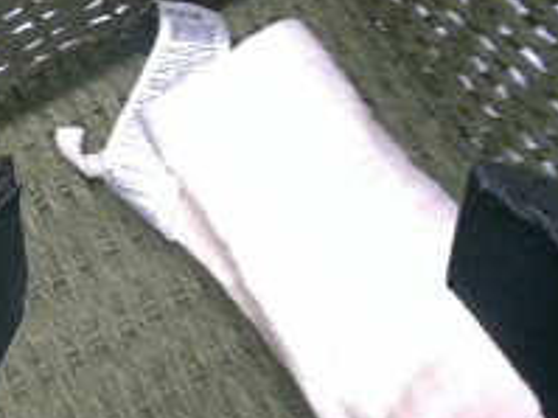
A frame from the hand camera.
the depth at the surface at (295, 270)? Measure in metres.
Looks like 0.192 metres.

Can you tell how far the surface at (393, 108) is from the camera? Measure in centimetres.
The camera is 23.3 centimetres from the surface at (393, 108).

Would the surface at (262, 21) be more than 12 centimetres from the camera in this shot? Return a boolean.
True

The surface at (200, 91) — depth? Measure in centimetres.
20.6 centimetres.

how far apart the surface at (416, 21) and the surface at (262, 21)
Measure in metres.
Just about 0.061 metres.

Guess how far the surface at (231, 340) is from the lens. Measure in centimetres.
Around 20.5 centimetres.

